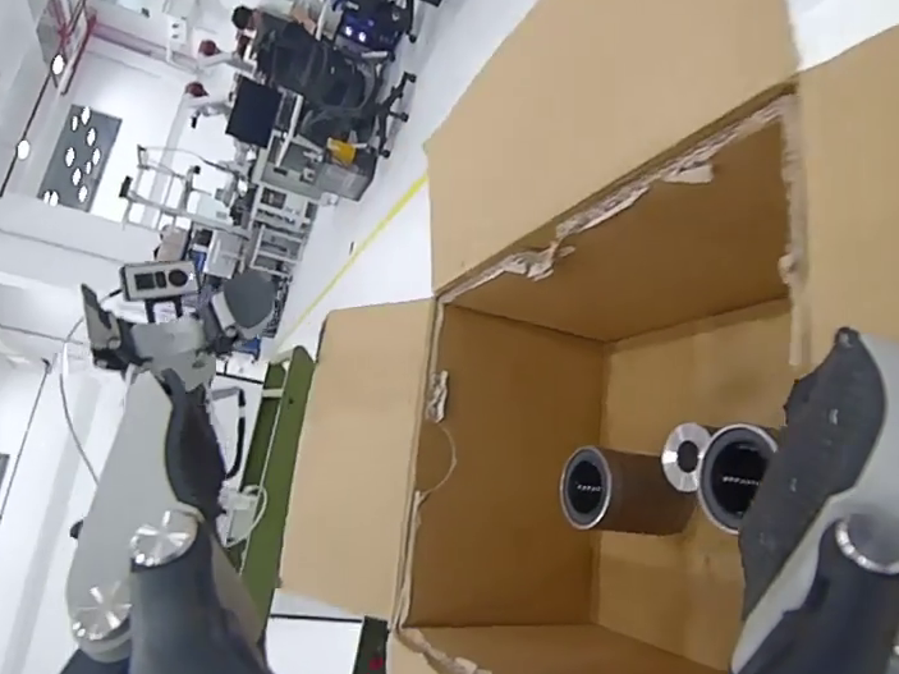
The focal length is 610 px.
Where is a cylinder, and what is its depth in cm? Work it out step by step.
Location: (610, 491)
Edges: (624, 531), (629, 453)
Apparent size = √((629 - 624)² + (531 - 453)²) = 78 px
Real size ≈ 4.7 cm
Depth = focal length · real size / apparent size = 610 · 4.7 / 78 = 36.8 cm
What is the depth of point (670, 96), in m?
0.234
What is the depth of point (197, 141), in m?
6.209
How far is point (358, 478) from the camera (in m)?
0.445
